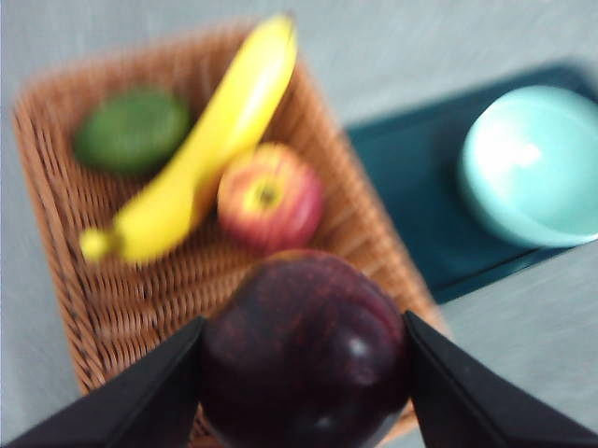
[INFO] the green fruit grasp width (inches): 2.5
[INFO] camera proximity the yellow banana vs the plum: plum
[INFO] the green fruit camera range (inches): 11.2
